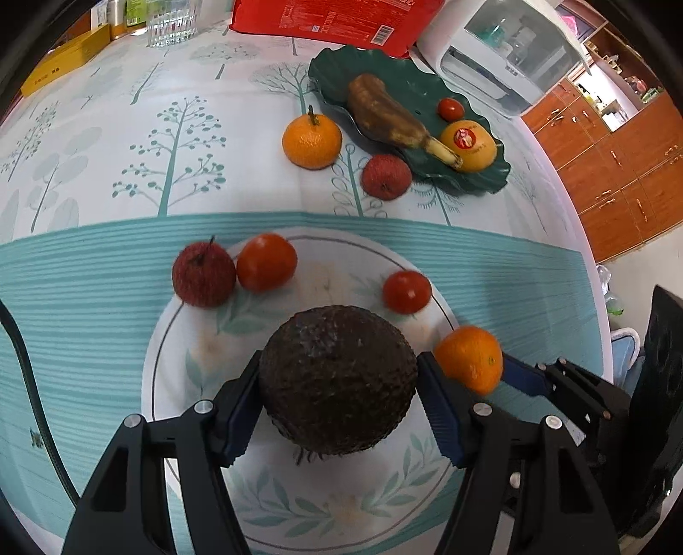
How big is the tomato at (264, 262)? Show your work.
Real size ≈ 3.0 cm
Endpoints: (236, 272), (296, 252)
Apparent size = √((296 - 236)² + (272 - 252)²) = 63 px
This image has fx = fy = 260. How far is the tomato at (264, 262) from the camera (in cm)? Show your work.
Distance = focal length × real size / apparent size = 260 × 3.0 / 63 = 12.4 cm
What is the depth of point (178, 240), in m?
0.127
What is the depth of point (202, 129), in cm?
15.1
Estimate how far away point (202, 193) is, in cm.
13.9
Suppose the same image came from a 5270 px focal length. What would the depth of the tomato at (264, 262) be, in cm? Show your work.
Distance = focal length × real size / apparent size = 5270 × 3.0 / 63 = 251.0 cm
